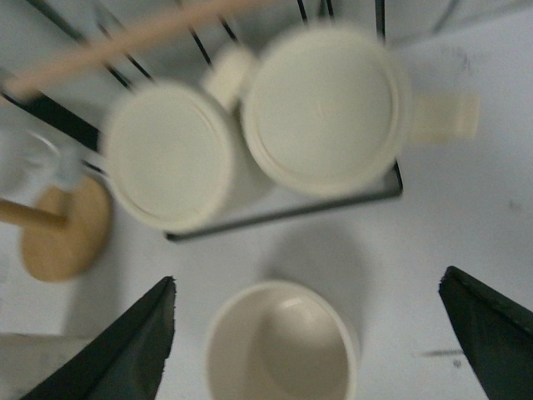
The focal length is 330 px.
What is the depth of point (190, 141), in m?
0.158
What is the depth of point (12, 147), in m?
0.258
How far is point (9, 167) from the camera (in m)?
0.265
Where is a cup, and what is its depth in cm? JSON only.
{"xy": [331, 108], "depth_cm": 14.3}
